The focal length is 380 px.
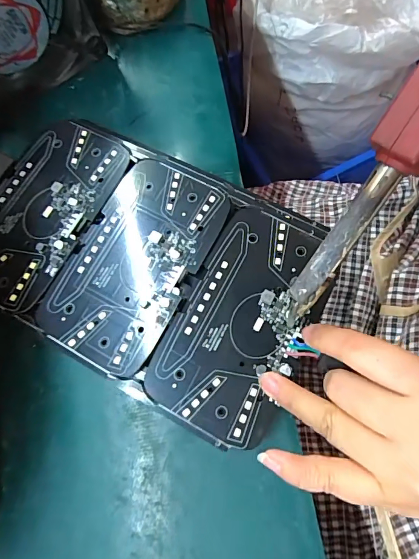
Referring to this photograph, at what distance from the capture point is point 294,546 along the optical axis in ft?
0.71

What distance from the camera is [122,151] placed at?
0.871 feet

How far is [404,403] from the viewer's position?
163mm

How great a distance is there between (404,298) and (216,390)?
0.613 feet

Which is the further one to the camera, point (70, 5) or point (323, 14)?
point (323, 14)

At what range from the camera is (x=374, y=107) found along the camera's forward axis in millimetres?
714

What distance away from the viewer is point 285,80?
0.65 meters

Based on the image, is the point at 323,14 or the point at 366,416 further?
the point at 323,14

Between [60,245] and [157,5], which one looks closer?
[60,245]

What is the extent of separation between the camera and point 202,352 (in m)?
0.23

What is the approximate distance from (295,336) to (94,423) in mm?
129

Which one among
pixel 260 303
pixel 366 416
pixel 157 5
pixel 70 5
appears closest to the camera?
pixel 366 416

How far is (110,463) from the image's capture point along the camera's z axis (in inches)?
9.35

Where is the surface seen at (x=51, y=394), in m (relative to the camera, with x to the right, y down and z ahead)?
(-0.094, 0.067, 0.250)

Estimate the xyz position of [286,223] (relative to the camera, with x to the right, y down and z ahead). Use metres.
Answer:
(0.050, -0.037, 0.238)

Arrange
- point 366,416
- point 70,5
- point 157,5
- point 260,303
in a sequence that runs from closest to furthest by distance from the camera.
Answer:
point 366,416
point 260,303
point 70,5
point 157,5

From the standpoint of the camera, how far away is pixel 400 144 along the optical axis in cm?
15.7

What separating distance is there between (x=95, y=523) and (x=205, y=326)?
0.12m

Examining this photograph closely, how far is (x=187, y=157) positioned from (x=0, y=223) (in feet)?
0.44

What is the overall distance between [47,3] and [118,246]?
0.21 meters

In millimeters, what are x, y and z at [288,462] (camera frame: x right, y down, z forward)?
(38, 84, 186)

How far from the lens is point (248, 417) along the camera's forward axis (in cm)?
22.2

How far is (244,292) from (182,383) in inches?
2.47
